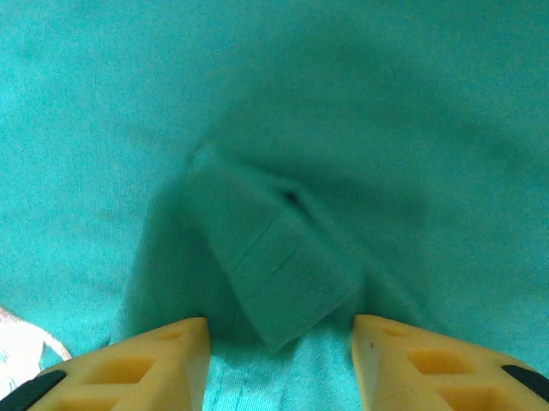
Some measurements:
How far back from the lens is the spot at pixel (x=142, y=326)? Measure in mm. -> Approx. 92 millimetres
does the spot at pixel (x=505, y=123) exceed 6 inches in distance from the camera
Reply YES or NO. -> NO
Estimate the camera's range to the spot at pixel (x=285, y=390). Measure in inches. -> Approx. 3.7 inches
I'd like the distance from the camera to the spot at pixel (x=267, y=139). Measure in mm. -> Approx. 88 millimetres
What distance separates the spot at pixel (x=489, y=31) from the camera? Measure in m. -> Approx. 0.080 metres
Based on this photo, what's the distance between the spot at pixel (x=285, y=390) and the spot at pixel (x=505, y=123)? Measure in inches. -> Approx. 3.6 inches
